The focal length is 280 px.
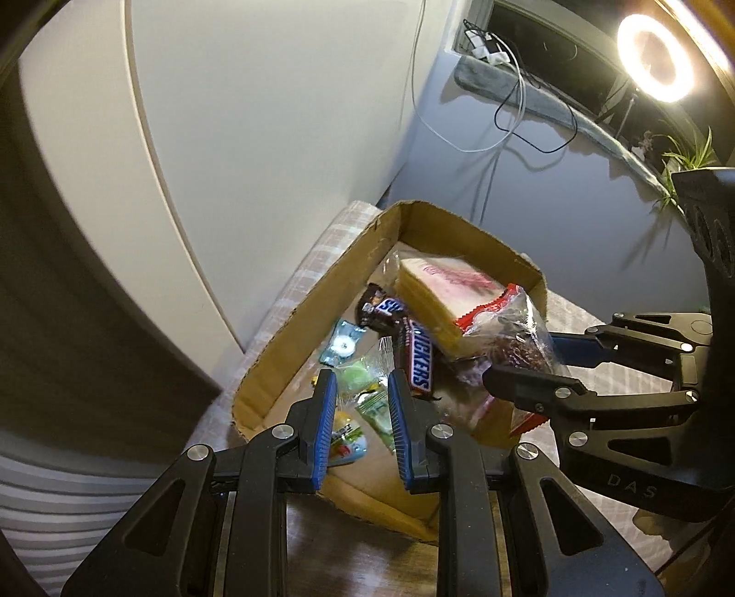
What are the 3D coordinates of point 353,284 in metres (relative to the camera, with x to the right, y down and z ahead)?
(-0.008, -0.017, 0.248)

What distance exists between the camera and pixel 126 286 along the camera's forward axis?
0.272ft

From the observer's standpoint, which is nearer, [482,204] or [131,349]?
[131,349]

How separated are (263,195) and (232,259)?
0.05 meters

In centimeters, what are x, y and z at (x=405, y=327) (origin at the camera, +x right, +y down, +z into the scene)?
(3.4, 1.8, 21.8)

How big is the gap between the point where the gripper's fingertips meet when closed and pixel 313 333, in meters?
0.09

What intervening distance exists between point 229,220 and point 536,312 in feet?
0.60

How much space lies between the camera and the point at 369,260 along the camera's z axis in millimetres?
259

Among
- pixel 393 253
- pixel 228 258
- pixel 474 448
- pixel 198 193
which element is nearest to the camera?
pixel 474 448

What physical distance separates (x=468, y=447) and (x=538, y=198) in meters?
0.72

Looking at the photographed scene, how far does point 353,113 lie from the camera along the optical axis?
23.6 centimetres

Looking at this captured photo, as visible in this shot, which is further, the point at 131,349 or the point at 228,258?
the point at 131,349

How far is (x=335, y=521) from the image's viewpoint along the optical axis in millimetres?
162

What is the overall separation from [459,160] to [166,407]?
768mm

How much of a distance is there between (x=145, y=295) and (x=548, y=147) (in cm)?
72.6

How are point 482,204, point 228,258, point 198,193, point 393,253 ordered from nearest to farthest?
point 198,193
point 228,258
point 393,253
point 482,204

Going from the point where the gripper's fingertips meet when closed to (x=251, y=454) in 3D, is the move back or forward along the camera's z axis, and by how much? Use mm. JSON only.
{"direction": "back", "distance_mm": 64}

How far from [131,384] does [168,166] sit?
27.4 cm

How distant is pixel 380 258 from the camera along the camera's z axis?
281 mm

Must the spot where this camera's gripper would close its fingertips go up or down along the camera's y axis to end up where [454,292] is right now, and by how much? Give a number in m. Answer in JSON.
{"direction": "up", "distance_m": 0.043}

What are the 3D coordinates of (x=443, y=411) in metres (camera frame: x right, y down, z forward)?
(0.067, 0.089, 0.217)

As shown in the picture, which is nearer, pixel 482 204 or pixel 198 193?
pixel 198 193

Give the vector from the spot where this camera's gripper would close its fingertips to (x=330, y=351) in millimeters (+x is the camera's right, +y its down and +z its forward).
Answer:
(-26, 4, 97)

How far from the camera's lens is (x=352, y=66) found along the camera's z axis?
0.582ft

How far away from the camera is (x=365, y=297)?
252 mm

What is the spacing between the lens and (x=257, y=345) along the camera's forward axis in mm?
235

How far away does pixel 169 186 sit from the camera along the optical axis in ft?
0.30
